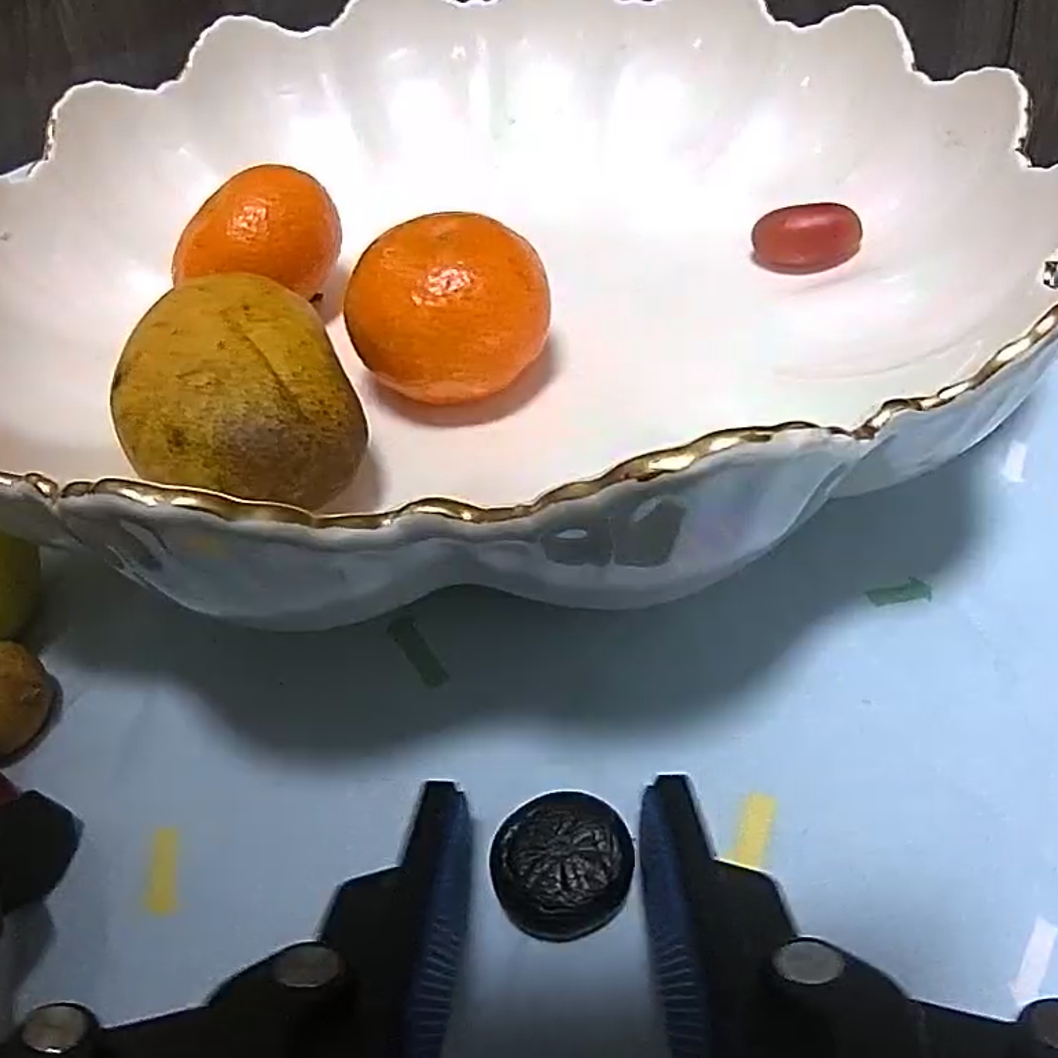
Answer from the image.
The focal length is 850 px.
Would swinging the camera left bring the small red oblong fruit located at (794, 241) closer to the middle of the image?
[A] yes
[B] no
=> [B]
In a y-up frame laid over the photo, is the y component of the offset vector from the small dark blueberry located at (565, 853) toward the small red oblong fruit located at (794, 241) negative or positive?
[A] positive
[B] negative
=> [A]
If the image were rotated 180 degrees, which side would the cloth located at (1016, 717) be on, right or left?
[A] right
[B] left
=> [B]
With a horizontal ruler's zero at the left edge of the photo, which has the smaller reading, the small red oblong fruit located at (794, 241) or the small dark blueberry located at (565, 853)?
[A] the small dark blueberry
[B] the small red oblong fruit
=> [A]
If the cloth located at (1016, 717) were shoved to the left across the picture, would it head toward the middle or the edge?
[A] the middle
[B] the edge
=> [A]
